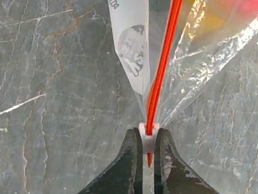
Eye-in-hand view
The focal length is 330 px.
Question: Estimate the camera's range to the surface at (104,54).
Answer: 32.9 cm

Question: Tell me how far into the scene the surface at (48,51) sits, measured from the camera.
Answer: 33.7 cm

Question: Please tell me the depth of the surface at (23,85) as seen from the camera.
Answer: 34.0 cm

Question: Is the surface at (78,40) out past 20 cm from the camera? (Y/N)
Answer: Y

